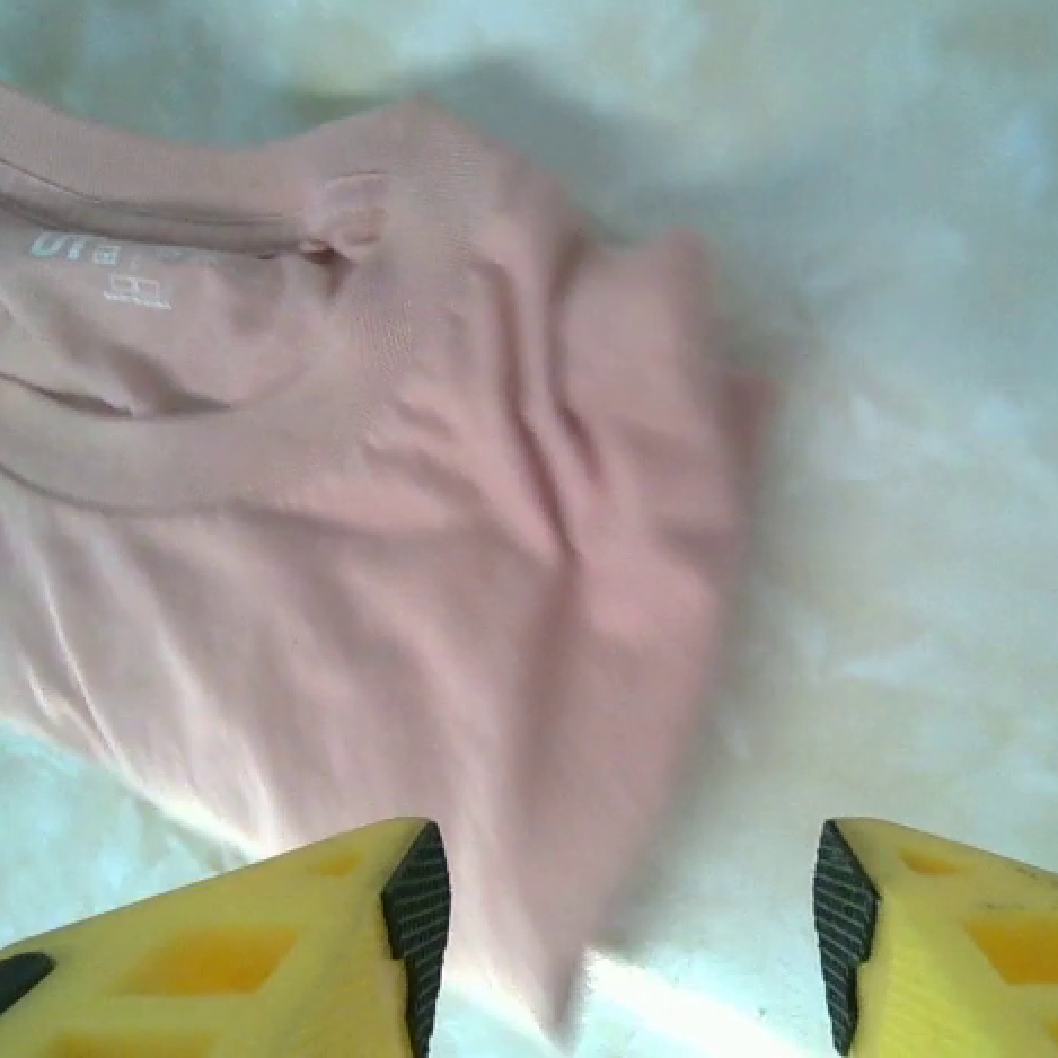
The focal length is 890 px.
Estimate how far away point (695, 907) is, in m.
0.19
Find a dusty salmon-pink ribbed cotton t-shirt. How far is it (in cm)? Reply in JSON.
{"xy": [323, 510], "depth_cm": 20.4}
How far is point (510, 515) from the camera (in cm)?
19.2
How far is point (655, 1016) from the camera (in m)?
0.20
